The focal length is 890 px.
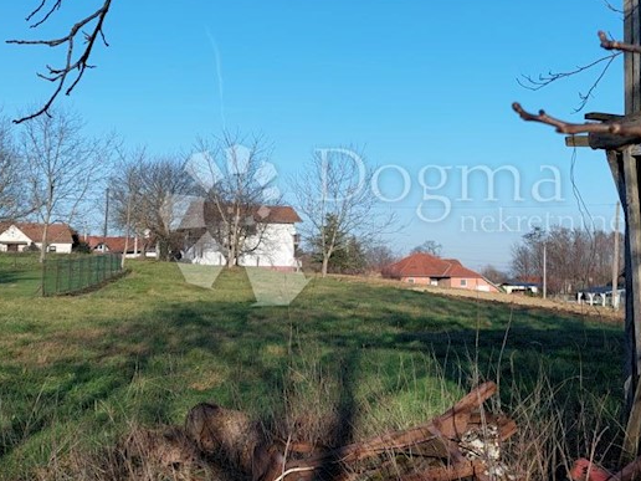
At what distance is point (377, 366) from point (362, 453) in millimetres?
8283

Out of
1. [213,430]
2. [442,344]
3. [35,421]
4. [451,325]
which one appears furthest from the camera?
[451,325]

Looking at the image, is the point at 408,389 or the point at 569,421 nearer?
the point at 569,421

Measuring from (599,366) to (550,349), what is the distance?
8.76 ft

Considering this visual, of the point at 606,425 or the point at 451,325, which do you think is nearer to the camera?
the point at 606,425

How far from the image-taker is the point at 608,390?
33.8 ft

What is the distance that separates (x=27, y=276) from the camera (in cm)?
4612

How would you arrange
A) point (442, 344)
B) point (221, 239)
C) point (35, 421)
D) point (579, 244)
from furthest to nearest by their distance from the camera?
point (579, 244), point (221, 239), point (442, 344), point (35, 421)

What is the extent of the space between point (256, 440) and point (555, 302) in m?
31.6

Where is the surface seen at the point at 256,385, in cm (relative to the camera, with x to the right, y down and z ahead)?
(-86, 201, 1245)

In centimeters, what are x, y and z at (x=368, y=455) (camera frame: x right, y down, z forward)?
(33, 144, 597)

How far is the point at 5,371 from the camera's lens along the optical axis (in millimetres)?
13932

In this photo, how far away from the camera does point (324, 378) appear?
1032 cm

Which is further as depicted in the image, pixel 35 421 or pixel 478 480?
pixel 35 421

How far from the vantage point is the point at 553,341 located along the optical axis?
18729 millimetres

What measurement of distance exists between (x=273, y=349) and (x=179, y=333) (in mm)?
4151

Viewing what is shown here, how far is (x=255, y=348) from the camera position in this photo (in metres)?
17.0

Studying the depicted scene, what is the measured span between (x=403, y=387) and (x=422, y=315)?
1495 cm

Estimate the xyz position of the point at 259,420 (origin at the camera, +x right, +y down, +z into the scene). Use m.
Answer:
(-0.50, 1.51, 7.53)

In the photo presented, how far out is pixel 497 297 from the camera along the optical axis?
130ft

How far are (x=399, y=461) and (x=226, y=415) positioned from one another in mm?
1607

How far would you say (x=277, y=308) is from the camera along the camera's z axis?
94.7 ft

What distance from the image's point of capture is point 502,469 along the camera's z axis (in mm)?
5909
